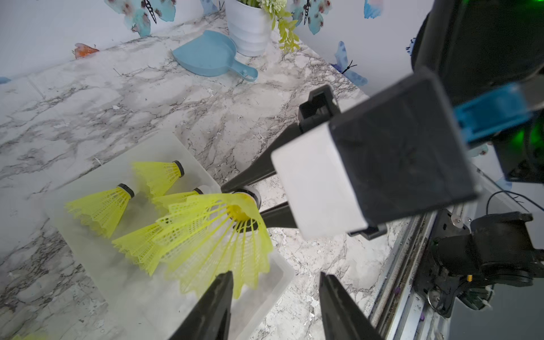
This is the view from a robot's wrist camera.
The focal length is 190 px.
How far past the fingertips, in the pointing direction, is the storage box @ (123, 293) (centimetres)? Leave out the unit. -> 9.7
How far sideways must you move the gripper to be aligned with the storage box @ (123, 293) (centimetres)? -> left: 20.2
In the gripper's own coordinates, how far up or down is the storage box @ (123, 293) from its approach axis (centimetres)? -> down: 16.1
